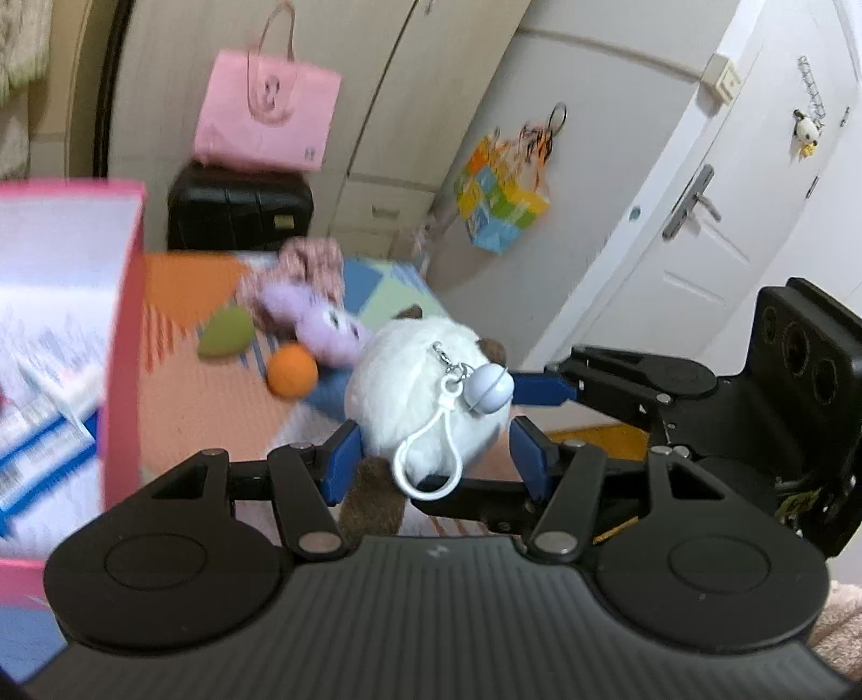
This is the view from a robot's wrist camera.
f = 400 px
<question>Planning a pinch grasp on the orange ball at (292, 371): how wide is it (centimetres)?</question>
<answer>~4.2 centimetres</answer>
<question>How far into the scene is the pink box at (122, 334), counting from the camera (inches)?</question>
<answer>~6.8 inches</answer>
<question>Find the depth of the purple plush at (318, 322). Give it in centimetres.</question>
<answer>~30.1 centimetres</answer>
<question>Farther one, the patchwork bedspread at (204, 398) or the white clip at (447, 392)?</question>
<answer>the patchwork bedspread</answer>
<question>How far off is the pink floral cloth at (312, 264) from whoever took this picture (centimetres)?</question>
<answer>~37.3 centimetres</answer>
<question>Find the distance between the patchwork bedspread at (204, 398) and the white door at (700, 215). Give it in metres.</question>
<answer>~1.057 metres</answer>
